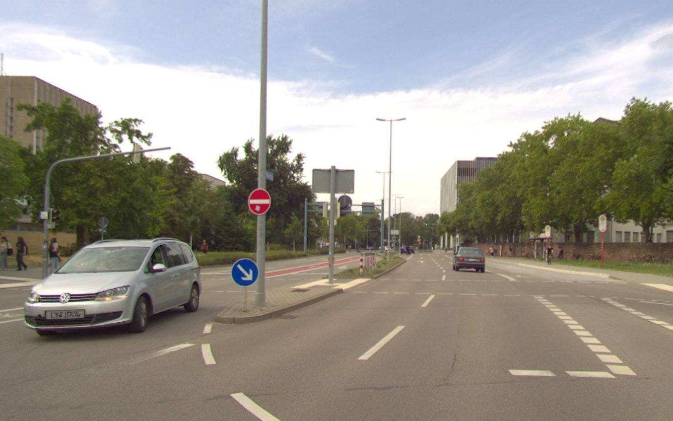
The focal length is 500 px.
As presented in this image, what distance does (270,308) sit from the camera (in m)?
10.9

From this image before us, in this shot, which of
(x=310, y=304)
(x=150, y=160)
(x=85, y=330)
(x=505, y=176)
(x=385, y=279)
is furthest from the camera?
(x=505, y=176)

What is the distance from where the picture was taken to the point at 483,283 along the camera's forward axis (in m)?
19.3

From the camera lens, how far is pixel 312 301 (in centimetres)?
1321

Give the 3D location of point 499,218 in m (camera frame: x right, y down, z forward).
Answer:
(22.59, 1.05, 67.17)

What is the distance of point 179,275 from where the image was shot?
36.2 feet

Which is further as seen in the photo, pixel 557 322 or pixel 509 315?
pixel 509 315

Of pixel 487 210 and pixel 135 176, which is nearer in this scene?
pixel 135 176

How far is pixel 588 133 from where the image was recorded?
5219 centimetres

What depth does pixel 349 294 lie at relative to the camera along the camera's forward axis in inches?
607

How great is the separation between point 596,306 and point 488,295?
3630mm

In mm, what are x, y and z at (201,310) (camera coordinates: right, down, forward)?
(-3265, 2365, 12205)

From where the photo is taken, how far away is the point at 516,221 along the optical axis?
249 ft

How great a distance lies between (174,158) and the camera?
5774cm

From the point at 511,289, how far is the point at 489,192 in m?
55.5

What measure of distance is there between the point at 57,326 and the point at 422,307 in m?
7.56

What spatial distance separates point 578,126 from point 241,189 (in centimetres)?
4813

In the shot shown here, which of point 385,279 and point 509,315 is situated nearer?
point 509,315

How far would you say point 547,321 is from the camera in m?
9.31

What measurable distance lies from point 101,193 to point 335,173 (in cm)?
2473

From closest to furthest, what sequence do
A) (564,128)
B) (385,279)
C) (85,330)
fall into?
(85,330)
(385,279)
(564,128)

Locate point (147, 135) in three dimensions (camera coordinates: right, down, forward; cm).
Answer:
(-1603, -613, 4379)

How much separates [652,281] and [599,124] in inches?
1692
